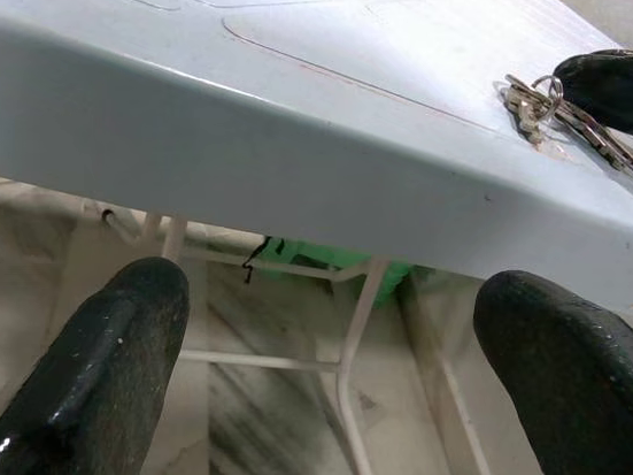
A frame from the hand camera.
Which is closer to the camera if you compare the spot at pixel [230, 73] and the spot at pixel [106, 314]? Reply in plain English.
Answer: The spot at pixel [106, 314].
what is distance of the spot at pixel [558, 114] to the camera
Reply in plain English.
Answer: Its depth is about 21.1 cm.
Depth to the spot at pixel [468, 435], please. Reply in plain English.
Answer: Roughly 89.5 cm from the viewpoint.
